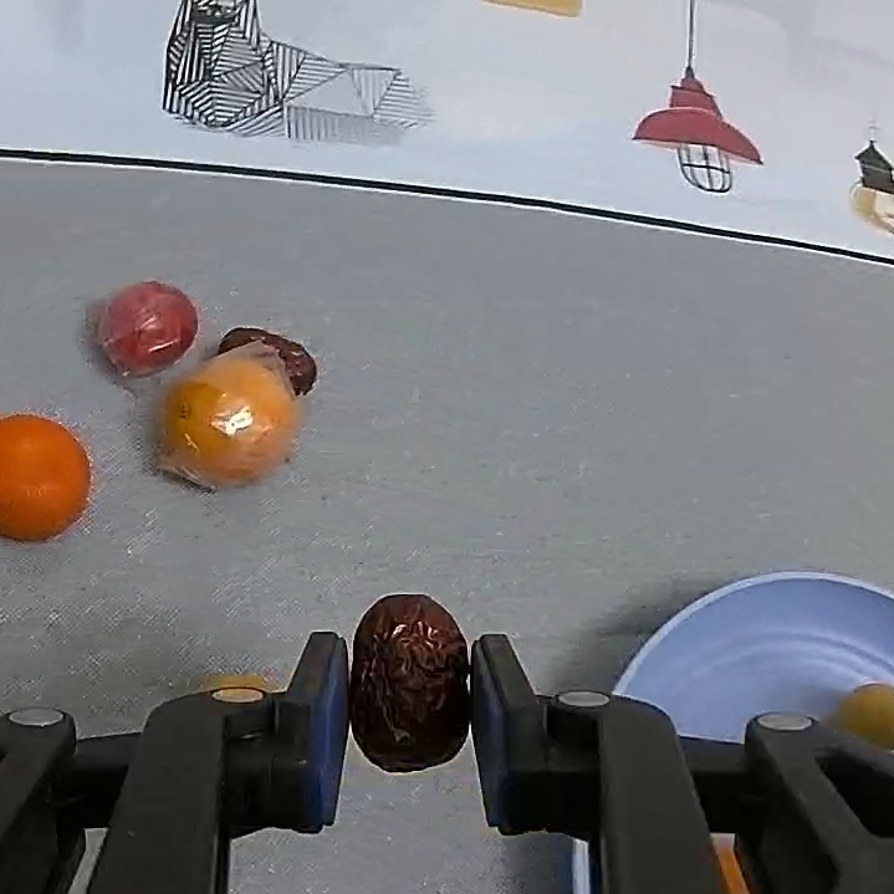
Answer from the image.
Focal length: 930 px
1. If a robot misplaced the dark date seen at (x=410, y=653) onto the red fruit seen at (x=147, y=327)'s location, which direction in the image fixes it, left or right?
right
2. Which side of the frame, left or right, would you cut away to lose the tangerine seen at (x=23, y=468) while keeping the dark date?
left
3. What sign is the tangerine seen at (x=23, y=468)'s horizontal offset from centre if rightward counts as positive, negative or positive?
negative
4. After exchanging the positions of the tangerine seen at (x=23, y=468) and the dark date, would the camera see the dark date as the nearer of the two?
no
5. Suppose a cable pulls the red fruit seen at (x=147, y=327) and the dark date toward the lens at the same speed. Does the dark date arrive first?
yes
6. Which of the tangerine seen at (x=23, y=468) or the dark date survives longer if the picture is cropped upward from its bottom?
the tangerine
